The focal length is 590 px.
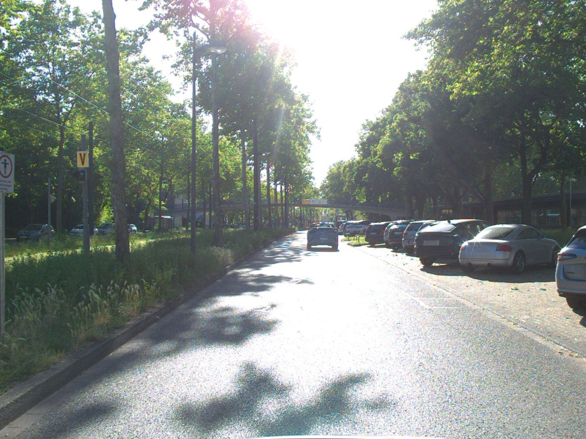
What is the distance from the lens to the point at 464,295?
12.6m

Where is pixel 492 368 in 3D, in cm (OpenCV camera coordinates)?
(214, 153, 630)

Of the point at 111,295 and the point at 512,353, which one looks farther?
the point at 111,295

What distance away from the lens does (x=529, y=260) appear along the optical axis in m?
16.5

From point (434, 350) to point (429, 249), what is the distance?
1257cm

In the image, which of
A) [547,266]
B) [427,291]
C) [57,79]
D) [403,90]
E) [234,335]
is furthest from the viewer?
[403,90]

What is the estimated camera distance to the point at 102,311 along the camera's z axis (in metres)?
7.68

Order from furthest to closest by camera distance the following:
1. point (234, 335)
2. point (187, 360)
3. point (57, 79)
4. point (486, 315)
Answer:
point (57, 79) → point (486, 315) → point (234, 335) → point (187, 360)

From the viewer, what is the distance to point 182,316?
9.85 m

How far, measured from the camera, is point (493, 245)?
53.1 feet

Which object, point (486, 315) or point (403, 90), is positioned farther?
point (403, 90)

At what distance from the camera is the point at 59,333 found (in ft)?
22.2

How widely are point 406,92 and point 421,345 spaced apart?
115 ft

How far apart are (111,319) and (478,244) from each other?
1158 centimetres

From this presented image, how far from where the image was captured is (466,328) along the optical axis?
865 centimetres

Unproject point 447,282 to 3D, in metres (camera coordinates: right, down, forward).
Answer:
(3.98, 1.56, 15.09)

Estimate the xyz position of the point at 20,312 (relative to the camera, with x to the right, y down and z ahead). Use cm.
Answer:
(-319, 104, 705)

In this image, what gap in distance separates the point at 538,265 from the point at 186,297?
31.8 feet

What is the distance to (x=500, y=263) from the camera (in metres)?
16.0

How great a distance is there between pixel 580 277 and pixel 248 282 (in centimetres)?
851

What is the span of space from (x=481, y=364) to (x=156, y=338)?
4181mm

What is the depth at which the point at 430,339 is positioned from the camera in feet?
25.8
